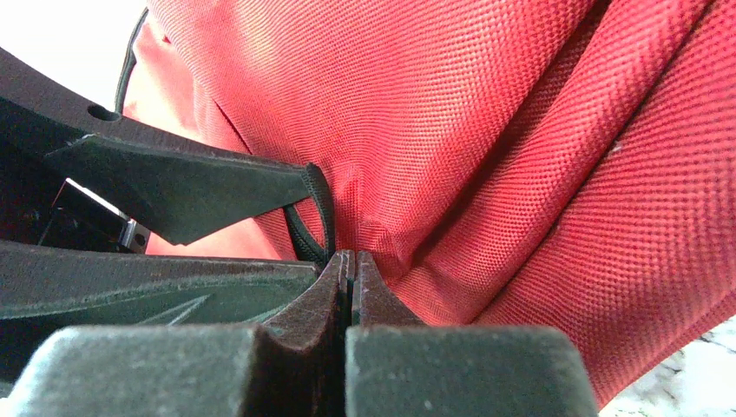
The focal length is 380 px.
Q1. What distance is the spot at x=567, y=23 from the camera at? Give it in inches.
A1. approx. 2.6 inches

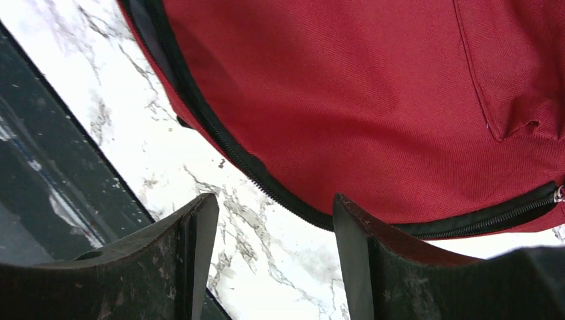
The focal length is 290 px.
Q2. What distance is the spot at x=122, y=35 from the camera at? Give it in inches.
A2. approx. 9.1 inches

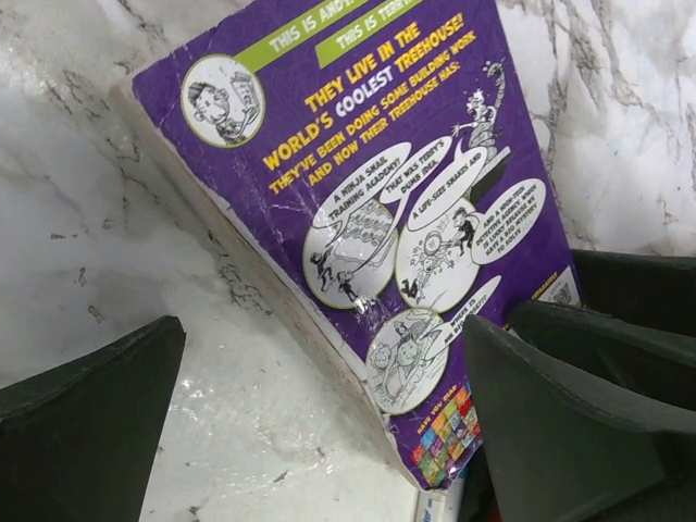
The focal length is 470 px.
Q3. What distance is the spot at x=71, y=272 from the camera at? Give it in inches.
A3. approx. 5.5 inches

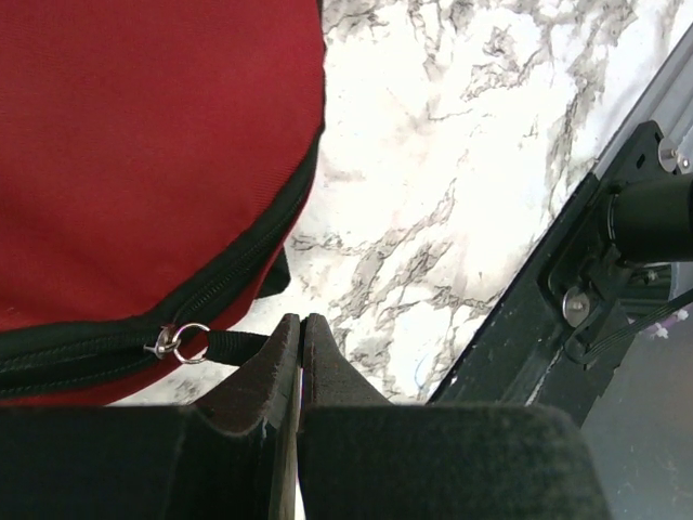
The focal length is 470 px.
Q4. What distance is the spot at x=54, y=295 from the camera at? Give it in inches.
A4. approx. 6.3 inches

